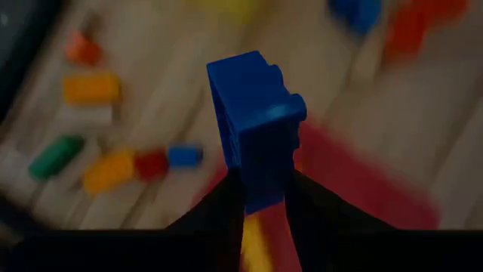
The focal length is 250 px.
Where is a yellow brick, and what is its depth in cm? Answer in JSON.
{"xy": [91, 90], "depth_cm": 30.5}
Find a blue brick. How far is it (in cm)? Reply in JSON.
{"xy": [260, 112], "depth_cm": 7.0}
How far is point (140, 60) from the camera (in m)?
0.32
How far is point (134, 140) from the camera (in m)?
0.32
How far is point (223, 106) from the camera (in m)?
0.07
